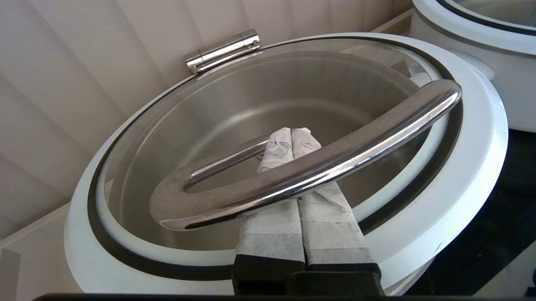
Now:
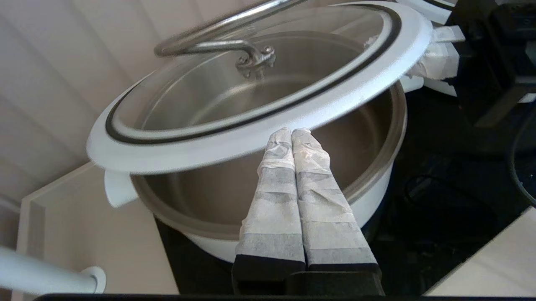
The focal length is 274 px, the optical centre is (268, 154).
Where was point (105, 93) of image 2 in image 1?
[92, 127]
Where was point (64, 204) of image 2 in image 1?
[40, 253]
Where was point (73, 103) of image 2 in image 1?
[55, 138]
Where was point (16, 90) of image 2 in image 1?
out of view
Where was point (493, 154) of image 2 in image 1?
out of view
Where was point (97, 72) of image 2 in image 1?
[83, 105]
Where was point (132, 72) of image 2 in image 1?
[123, 104]
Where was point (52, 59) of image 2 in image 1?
[31, 92]
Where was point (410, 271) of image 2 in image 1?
out of view
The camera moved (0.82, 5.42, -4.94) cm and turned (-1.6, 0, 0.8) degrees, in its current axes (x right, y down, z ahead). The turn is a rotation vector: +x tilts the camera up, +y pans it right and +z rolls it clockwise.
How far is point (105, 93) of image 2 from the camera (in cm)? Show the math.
Same point in image 1: (92, 127)
Lens distortion: small
Without the rotation = (92, 127) rotated by (1.6, 0, -0.8) degrees = (91, 122)
Shift in y = 122 − 93 = 29 px
Pixels from centre = 122 − 154 = -32 px
Depth = (focal length × move down − pixels from centre × move ahead) / shift = (274 × 5.42 − (-32) × (-4.94)) / 29 = (1485.08 − 158.08) / 29 = 1327 / 29 = 45.8 cm
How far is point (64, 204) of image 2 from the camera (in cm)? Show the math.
Same point in image 1: (40, 253)
Lens distortion: small
Without the rotation = (40, 253) rotated by (1.6, 0, -0.8) degrees = (44, 248)
Shift in y = 248 − 204 = 44 px
Pixels from centre = 248 − 154 = 94 px
Depth = (focal length × move down − pixels from centre × move ahead) / shift = (274 × 5.42 − 94 × (-4.94)) / 44 = (1485.08 − (-464.36)) / 44 = 1949.44 / 44 = 44.3 cm
